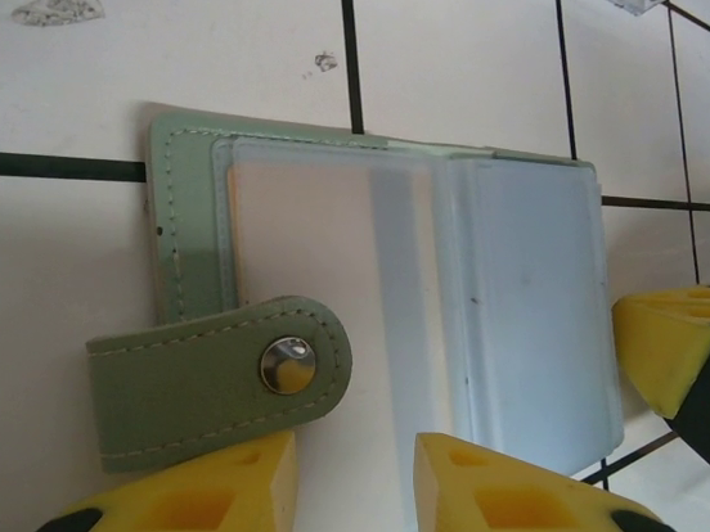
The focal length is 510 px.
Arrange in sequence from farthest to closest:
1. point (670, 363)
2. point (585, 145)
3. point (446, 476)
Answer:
point (585, 145) → point (670, 363) → point (446, 476)

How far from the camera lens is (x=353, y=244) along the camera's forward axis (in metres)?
0.120

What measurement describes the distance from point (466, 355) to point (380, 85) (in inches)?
2.96

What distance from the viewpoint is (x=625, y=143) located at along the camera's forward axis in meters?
0.213

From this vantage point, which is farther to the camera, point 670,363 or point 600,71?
point 600,71

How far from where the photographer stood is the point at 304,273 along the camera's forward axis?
0.366 ft

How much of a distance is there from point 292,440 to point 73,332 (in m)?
0.042

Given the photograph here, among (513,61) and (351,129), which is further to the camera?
(513,61)

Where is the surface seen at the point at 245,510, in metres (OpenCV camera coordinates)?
(-0.014, 0.031, 0.064)

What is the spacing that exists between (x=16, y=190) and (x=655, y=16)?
27.3 cm

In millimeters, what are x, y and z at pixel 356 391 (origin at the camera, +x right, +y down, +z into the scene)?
(0, 29, 116)

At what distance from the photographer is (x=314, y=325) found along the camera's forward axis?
93mm

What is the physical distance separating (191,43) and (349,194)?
1.83 inches

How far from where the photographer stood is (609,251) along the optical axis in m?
0.197

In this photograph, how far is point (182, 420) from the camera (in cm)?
8.6

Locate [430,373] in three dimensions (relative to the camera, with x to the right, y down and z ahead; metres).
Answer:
(0.019, 0.027, 0.130)

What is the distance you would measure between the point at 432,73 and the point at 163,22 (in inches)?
2.98

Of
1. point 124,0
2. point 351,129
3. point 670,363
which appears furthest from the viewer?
point 670,363

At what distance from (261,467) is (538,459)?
4.13 inches

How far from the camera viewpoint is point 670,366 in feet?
0.516

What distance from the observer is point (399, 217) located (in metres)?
0.129

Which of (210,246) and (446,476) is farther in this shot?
(210,246)

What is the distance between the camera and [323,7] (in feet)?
0.411
